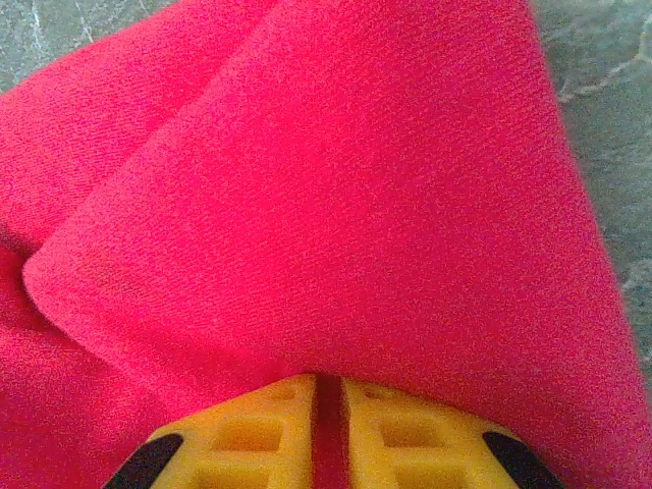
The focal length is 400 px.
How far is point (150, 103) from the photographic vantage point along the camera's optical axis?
8.7 centimetres

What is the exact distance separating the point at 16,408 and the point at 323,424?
0.285 feet

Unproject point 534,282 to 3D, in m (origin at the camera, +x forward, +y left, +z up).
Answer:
(0.063, -0.033, -0.007)

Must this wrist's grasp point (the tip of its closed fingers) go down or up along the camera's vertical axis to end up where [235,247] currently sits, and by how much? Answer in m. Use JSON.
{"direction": "up", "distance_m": 0.034}

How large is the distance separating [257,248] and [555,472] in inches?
2.64

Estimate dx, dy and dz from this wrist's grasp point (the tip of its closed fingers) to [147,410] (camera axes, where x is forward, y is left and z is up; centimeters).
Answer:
(1.1, 4.9, -0.9)

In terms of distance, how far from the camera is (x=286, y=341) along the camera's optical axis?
79mm

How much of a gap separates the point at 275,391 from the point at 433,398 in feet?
0.100

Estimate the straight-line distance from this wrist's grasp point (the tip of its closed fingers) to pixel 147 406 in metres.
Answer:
0.051

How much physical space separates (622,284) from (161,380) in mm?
98

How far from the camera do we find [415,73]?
62 millimetres

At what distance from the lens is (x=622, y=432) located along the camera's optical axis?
2.54 inches

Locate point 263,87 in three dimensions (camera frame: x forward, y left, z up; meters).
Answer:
(0.071, 0.012, 0.027)

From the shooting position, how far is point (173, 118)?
82 mm

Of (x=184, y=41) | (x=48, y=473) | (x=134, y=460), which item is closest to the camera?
(x=134, y=460)

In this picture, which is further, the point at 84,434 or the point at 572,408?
the point at 84,434

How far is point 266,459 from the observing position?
0.057 metres

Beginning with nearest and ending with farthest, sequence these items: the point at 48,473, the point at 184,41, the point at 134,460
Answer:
the point at 134,460, the point at 184,41, the point at 48,473

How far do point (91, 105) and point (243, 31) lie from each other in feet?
0.137

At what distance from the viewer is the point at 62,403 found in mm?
110

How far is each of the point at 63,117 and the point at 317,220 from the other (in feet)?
0.233

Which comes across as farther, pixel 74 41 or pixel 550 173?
pixel 74 41

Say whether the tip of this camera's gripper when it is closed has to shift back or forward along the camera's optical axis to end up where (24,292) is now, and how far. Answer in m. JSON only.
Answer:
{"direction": "forward", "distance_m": 0.020}

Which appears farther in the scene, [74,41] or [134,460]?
[74,41]

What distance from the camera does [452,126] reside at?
0.062 meters

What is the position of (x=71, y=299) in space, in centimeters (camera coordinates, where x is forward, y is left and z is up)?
(9.8, 6.4, -1.4)

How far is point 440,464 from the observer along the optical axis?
0.188 feet
